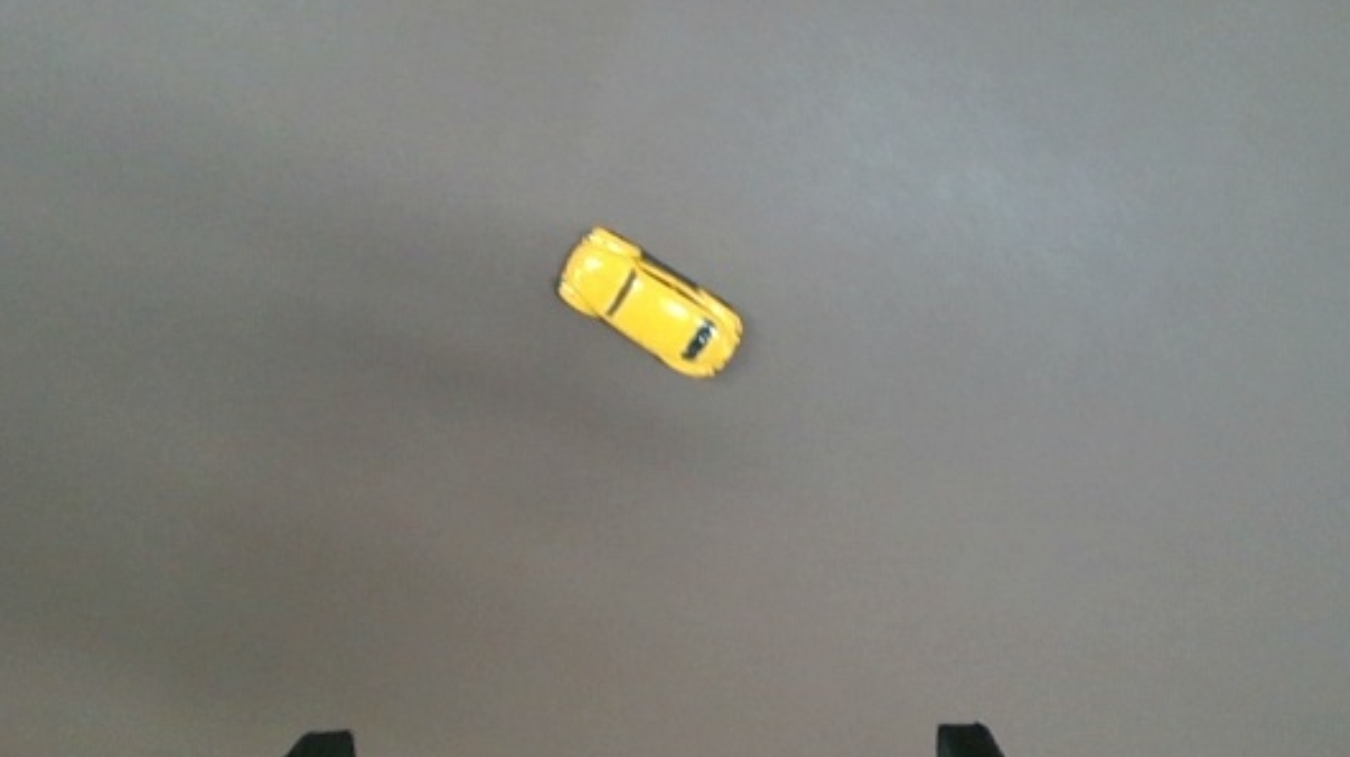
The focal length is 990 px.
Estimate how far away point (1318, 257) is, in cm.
55.2
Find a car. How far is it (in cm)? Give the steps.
Position in the image: (649, 303)
Edges: (570, 256), (734, 355)
Size in pixels = √((734 − 570)² + (355 − 256)²) = 192 px
Actual size ≈ 10.5 cm
Distance = focal length × actual size / size in pixels = 990 × 10.5 / 192 = 54.1 cm
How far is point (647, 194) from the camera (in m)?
0.568
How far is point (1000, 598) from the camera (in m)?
0.596
